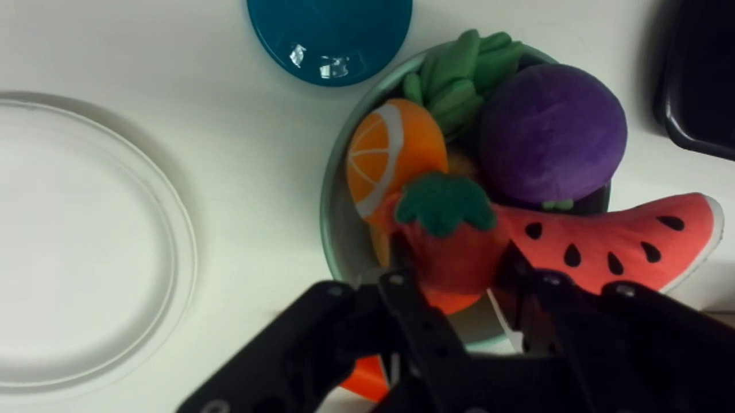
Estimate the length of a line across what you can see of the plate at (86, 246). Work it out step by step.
Real span ≈ 16.8 cm
Opposite edges: (99, 123), (99, 388)
Apparent span = 388 - 123 = 265 px
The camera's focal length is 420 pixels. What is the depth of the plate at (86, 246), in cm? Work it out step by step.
Distance from the camera = focal length × real span / apparent span = 420 × 16.8 / 265 = 26.6 cm
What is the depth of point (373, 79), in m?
0.275
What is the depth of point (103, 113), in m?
0.239
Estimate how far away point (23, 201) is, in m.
0.237
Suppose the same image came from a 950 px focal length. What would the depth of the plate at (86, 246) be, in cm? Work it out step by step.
Distance from the camera = focal length × real span / apparent span = 950 × 16.8 / 265 = 60.2 cm
